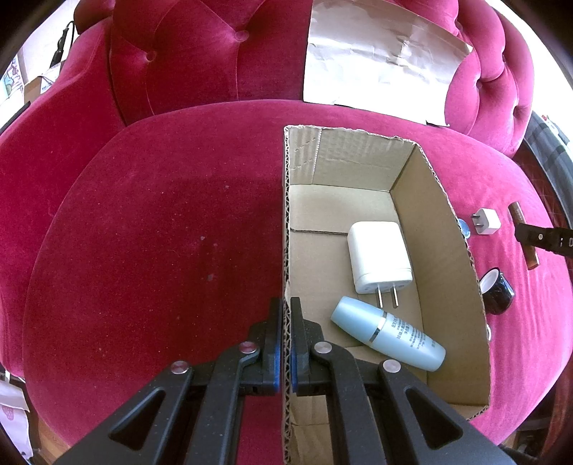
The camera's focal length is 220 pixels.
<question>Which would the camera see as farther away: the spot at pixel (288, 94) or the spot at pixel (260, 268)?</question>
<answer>the spot at pixel (288, 94)</answer>
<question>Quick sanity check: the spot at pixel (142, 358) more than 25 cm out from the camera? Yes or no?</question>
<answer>no</answer>
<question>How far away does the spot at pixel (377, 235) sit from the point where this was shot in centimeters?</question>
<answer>15.4 cm</answer>
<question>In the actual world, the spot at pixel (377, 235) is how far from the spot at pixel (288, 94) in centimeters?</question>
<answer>32.8 cm</answer>
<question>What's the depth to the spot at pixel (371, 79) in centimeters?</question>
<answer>28.8 cm</answer>
